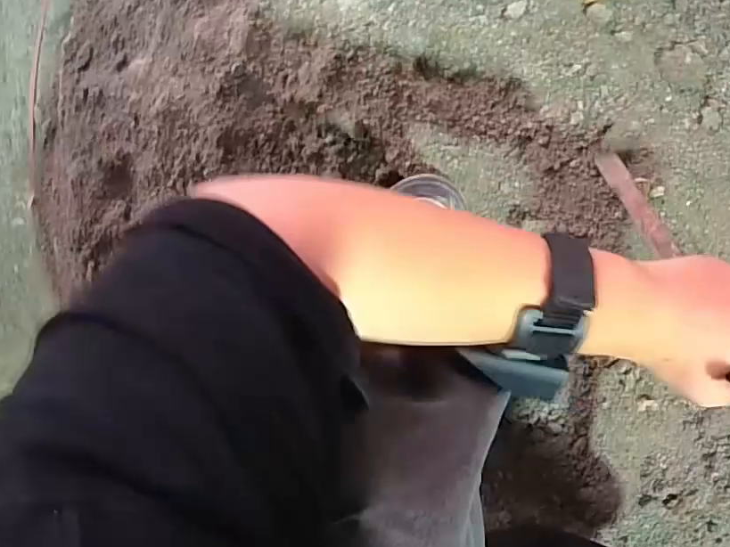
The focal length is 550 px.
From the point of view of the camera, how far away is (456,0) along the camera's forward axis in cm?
49.8

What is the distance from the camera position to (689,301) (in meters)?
0.24

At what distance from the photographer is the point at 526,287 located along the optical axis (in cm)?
24.5

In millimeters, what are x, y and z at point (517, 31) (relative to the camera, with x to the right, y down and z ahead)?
(141, -240, 490)

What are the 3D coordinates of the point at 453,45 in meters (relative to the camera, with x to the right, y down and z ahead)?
(0.081, -0.230, 0.516)

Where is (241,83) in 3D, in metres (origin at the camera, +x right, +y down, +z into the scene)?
(-0.146, -0.202, 0.574)

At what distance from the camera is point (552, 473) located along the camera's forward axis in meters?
0.60

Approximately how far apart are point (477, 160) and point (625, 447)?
382 millimetres

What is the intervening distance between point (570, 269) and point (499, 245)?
36mm

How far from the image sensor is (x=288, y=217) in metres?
0.23

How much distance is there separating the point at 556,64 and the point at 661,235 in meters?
0.24

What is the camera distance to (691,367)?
0.797ft

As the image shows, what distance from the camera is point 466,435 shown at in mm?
223

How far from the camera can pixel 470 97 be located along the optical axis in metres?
0.53

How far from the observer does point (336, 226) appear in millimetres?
234
